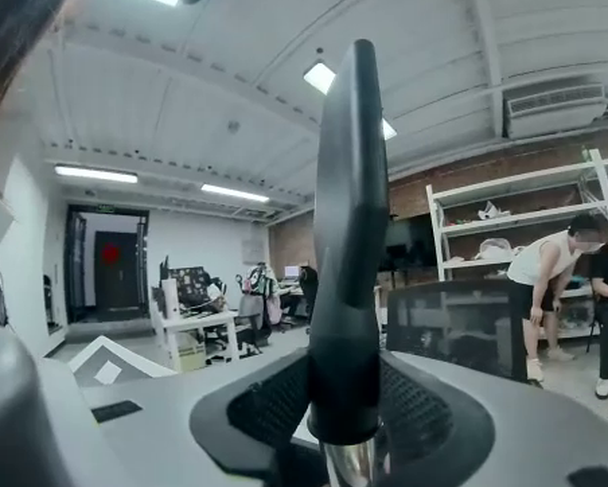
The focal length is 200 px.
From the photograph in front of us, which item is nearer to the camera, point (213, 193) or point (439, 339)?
point (439, 339)

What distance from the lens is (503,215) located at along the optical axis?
1669mm

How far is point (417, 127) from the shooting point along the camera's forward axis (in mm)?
2444

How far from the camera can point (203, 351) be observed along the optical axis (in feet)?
7.932

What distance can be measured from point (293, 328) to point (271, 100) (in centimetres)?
384.6

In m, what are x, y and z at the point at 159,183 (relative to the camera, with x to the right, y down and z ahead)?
(-3.038, -1.239, 3.906)

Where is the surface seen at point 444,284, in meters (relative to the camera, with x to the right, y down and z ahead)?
(0.526, 0.155, 0.647)

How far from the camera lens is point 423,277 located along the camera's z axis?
8.910 feet

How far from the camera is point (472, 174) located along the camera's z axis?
2.357m

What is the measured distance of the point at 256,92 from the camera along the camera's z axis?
198.1 centimetres

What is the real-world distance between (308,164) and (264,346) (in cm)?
320.6

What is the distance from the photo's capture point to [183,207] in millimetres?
4820

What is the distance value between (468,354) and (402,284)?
2.666 metres

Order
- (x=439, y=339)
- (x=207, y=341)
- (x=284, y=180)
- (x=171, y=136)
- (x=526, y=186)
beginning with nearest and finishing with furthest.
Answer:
(x=439, y=339), (x=526, y=186), (x=171, y=136), (x=207, y=341), (x=284, y=180)

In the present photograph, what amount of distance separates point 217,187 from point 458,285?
387.0 cm

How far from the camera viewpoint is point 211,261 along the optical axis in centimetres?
534.4

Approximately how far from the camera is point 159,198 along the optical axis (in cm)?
450.6

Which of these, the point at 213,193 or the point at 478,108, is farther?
the point at 213,193

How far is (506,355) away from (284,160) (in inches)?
148.02

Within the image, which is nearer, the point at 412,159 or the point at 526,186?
the point at 526,186

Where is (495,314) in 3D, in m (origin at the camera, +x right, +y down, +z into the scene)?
(0.633, 0.238, 0.476)

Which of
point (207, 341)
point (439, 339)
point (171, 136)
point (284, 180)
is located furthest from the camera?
point (284, 180)

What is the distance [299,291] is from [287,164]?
250.8cm
